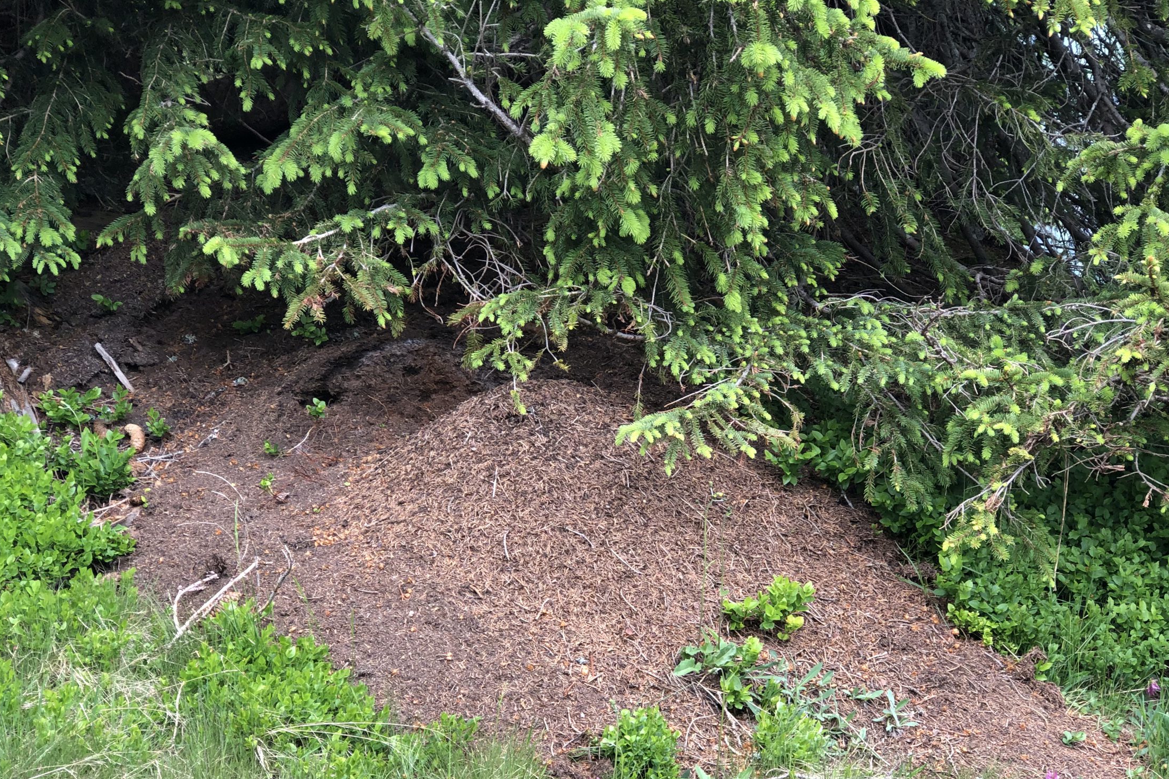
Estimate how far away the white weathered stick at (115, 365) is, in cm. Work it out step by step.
Endpoints: (95, 342), (134, 394)
Physical size ≈ 37.7 cm
Size in pixels = √((134 - 95)² + (394 - 342)²) = 65 px
Focal length ≈ 990 px
Distance = focal length · physical size / size in pixels = 990 · 37.7 / 65 = 574.2 cm
